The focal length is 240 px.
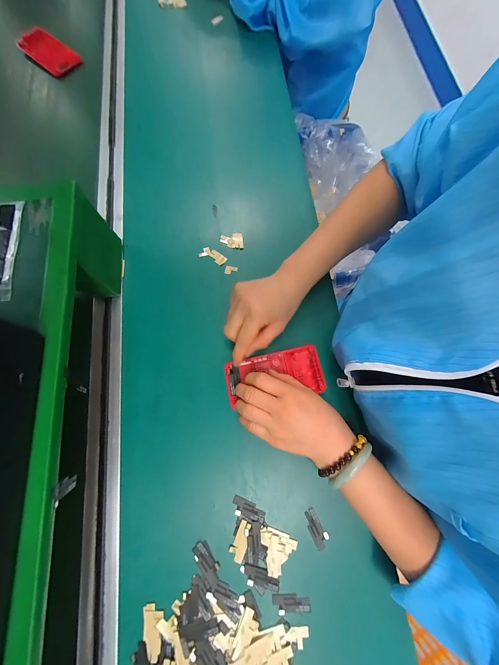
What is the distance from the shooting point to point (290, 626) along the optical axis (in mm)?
254

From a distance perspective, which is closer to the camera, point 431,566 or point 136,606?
point 431,566

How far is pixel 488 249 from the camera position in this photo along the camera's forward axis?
0.166 m

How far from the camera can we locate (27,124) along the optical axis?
0.889 meters

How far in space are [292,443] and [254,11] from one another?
788 millimetres

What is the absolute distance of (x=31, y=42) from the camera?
1.566ft

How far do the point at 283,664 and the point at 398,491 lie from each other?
8.25 inches

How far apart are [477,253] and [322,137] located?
2.108 ft

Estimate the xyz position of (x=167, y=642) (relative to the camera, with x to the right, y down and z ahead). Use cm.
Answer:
(-8.3, 31.5, 24.7)

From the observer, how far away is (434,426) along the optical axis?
18.0 cm

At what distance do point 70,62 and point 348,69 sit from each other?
0.646 meters

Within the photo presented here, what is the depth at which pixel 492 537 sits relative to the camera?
0.161 meters

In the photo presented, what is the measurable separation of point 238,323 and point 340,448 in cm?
17.2

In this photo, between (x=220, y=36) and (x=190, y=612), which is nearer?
(x=190, y=612)

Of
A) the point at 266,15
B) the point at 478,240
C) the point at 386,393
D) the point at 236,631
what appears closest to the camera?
the point at 478,240

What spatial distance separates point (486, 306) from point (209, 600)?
0.373 meters

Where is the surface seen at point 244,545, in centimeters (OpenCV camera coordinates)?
(-0.6, 23.8, 27.2)

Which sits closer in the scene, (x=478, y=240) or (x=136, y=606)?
(x=478, y=240)

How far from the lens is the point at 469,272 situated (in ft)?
0.573

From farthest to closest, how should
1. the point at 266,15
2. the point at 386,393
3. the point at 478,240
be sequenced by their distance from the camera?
the point at 266,15 → the point at 386,393 → the point at 478,240

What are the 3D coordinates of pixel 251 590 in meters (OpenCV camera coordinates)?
(0.002, 0.278, 0.262)

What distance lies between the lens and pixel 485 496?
0.521 feet

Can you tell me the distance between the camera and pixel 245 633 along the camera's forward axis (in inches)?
9.78
